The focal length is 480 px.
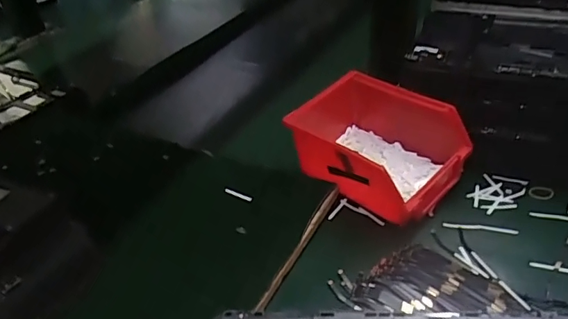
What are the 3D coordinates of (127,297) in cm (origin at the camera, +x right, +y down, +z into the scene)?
(-11.5, 10.2, 35.6)

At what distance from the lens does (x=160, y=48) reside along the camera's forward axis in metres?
1.380

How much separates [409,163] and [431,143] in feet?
0.092

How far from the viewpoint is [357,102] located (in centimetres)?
51.4

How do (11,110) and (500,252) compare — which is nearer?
(500,252)

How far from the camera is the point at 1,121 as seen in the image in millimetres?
618

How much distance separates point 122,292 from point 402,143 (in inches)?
11.66

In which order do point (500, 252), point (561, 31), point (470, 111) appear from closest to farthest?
point (500, 252) → point (470, 111) → point (561, 31)

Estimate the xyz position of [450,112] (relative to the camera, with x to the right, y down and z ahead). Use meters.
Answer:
(0.151, -0.042, 0.437)

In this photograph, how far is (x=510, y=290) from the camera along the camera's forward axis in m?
0.362

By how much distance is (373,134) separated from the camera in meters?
0.516

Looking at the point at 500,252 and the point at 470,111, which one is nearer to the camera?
the point at 500,252

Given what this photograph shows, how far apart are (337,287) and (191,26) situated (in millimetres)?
1074

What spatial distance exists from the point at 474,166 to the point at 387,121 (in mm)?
94

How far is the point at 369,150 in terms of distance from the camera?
49.1 centimetres

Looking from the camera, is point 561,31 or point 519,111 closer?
point 519,111

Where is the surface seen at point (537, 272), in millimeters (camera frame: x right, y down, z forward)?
(199, 89, 380)

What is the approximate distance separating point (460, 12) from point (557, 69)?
0.170 meters

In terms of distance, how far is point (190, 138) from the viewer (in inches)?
33.40

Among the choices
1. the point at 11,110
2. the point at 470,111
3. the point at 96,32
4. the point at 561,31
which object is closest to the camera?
the point at 470,111

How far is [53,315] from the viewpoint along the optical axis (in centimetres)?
32.6

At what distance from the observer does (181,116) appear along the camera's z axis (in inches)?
34.21

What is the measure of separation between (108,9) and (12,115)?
41.88 inches
